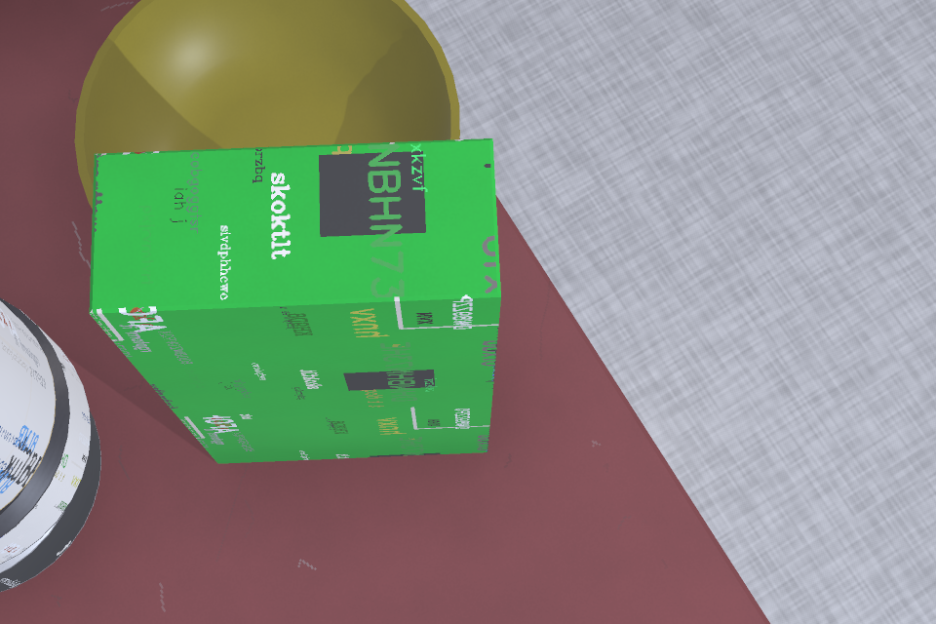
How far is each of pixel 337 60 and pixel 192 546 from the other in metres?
0.179

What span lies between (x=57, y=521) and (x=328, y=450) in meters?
0.088

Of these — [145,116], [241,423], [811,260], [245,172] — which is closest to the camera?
[245,172]

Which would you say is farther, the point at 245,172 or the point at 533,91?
the point at 533,91

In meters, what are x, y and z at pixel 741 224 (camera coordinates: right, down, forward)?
(0.283, -0.090, 1.518)

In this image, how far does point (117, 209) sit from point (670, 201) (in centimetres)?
123.3

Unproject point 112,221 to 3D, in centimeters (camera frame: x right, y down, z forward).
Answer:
(-8.0, -2.0, 32.9)

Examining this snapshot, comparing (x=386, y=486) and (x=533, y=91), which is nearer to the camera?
(x=386, y=486)

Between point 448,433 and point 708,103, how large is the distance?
115.4 cm

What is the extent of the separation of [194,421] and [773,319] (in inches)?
44.39

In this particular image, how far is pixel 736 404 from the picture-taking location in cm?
146.4

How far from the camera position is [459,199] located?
0.331 meters

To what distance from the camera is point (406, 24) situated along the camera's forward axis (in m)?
0.508

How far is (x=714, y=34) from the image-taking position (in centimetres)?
158.0

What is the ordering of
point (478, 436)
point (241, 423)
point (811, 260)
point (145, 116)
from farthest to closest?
point (811, 260), point (145, 116), point (478, 436), point (241, 423)

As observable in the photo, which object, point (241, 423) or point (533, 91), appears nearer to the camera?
point (241, 423)

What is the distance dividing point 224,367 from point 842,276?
1.215 metres

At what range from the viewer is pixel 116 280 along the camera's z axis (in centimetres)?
32.5

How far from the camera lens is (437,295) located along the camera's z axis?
1.065ft

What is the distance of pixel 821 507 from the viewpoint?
4.707ft

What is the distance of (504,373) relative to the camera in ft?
1.657

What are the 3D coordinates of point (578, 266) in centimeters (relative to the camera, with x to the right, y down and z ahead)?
(11.3, -4.6, 150.4)

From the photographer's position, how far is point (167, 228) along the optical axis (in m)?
0.329
